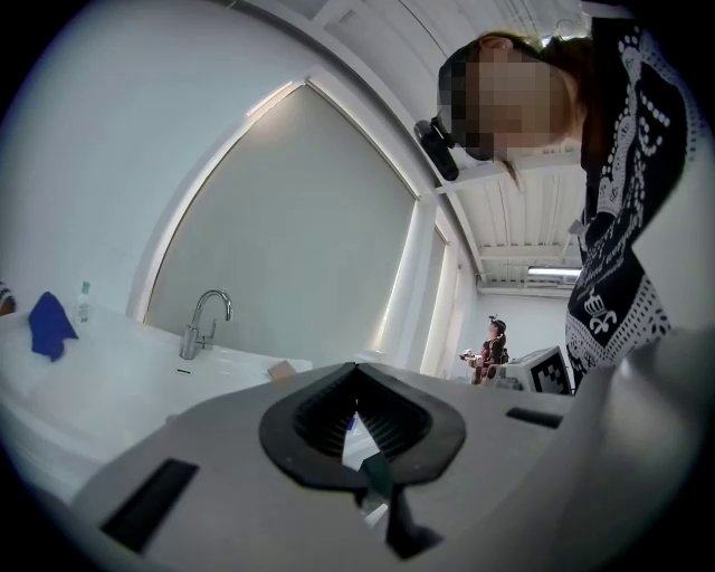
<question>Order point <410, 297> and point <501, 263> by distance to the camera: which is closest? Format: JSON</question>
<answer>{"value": "point <410, 297>"}</answer>
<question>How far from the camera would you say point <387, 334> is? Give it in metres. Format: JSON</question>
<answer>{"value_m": 1.46}</answer>
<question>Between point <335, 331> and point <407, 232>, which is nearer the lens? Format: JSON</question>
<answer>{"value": "point <335, 331>"}</answer>
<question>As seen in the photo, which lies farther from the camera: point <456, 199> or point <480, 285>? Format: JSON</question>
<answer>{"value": "point <480, 285>"}</answer>
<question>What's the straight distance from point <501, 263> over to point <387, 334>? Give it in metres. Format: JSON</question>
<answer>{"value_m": 3.07}</answer>
